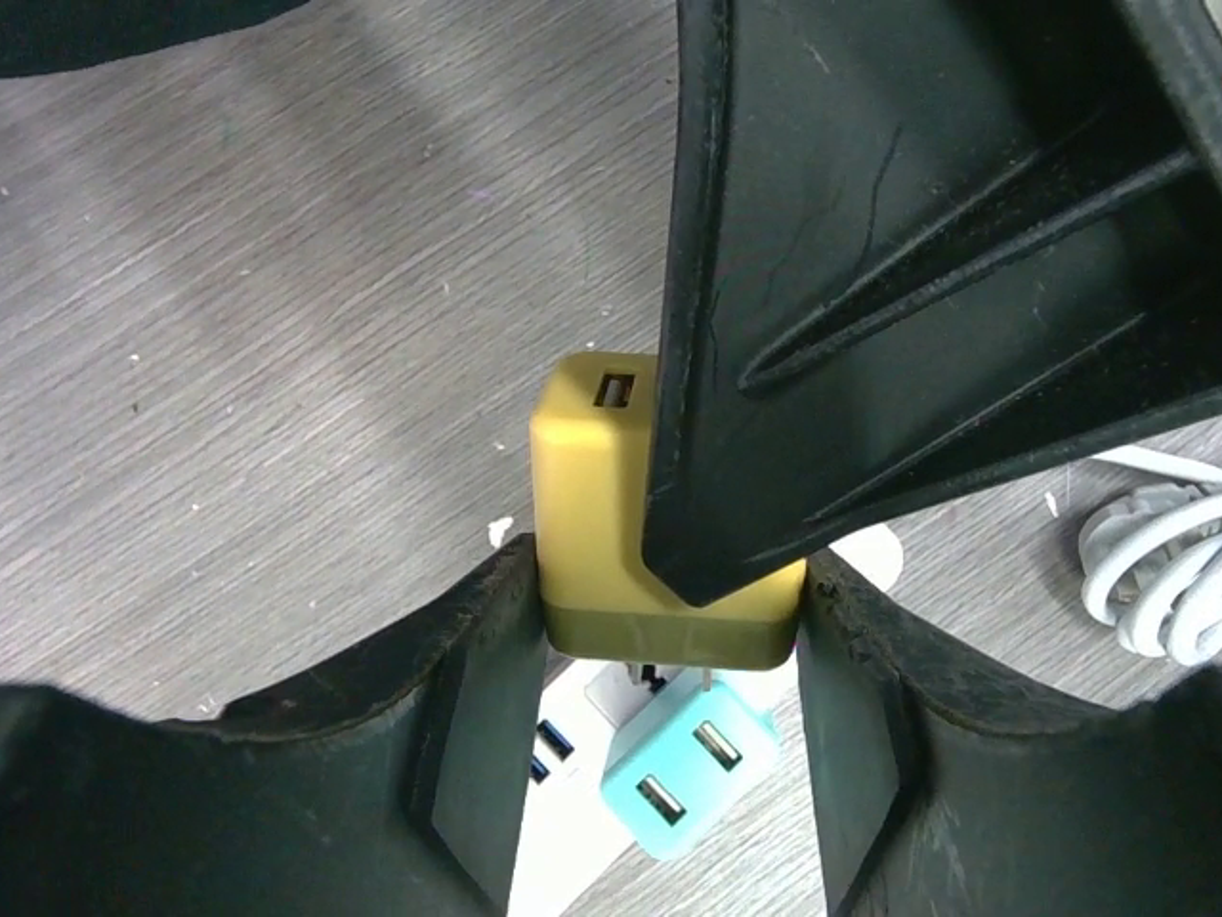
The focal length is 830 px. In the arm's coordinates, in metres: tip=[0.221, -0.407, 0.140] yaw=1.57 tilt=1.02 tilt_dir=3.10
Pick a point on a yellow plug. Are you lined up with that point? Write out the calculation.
Yellow plug: at (617, 619)
Where the gripper would land if lowered vertically: (667, 563)
Error right in the picture ~ -0.009 m
Error up in the picture ~ -0.009 m
Picture right, in the arm's axes = (cos(yaw), sin(yaw)) = (cos(1.57), sin(1.57)) = (0.001, 1.000)
Picture up, in the arm's axes = (-sin(yaw), cos(yaw)) = (-1.000, 0.001)
Move = error right * picture right + error up * picture up = -0.009 * (0.001, 1.000) + (-0.009) * (-1.000, 0.001) = (0.009, -0.009) m
Goal = tip + move = (0.221, -0.407) + (0.009, -0.009) = (0.230, -0.416) m
Length of the move = sqrt(0.009**2 + (-0.009)**2) = 0.013 m
Lined up (within 0.02 m)? 0.013 < 0.02, so yes
